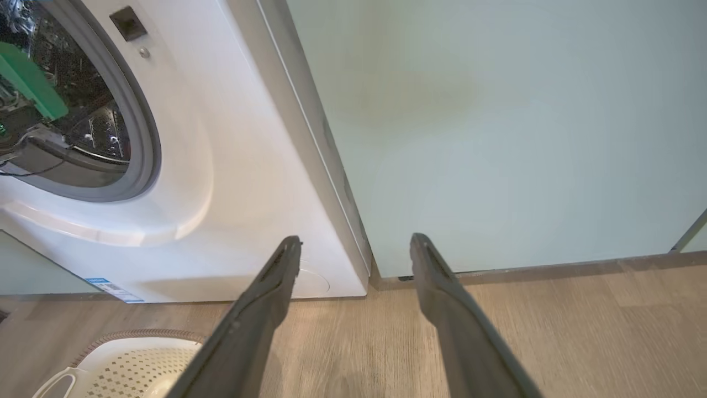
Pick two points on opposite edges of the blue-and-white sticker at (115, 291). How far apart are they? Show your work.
Actual span ≈ 12.1 cm
Opposite edges: (90, 278), (139, 303)
Span in the image = sqrt((139 - 90)^2 + (303 - 278)^2) = 55 px
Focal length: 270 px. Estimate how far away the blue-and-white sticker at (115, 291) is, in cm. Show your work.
Depth = focal length * actual span / span in the image = 270 * 12.1 / 55 = 59.4 cm
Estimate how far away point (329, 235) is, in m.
0.36
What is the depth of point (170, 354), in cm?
43.5
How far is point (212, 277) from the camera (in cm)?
48.6
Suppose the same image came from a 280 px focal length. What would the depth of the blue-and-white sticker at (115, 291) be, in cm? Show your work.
Depth = focal length * actual span / span in the image = 280 * 12.1 / 55 = 61.6 cm
